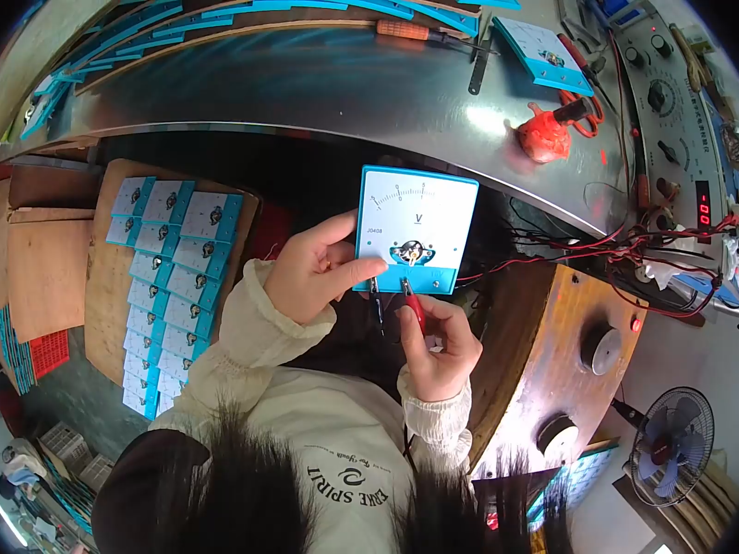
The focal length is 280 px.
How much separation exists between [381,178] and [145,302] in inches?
21.91

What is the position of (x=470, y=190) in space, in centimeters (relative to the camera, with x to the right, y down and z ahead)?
(8.4, -7.3, 21.8)

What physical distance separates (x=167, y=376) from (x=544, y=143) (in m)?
0.761

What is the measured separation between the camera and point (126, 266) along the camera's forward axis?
0.492 metres

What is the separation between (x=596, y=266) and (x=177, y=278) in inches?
57.19

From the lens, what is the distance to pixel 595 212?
25.4cm

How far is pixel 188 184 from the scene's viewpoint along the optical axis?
465mm

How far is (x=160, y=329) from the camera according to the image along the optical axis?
1.577ft

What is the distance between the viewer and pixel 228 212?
475 millimetres

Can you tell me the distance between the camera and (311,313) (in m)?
0.228

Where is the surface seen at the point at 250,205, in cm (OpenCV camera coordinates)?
(-22.9, -14.1, 50.2)

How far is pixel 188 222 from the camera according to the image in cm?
45.4

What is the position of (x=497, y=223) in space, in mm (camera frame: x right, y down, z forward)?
(510, -216, 1033)

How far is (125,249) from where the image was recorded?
48.6 centimetres

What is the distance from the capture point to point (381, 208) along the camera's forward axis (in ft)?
0.731
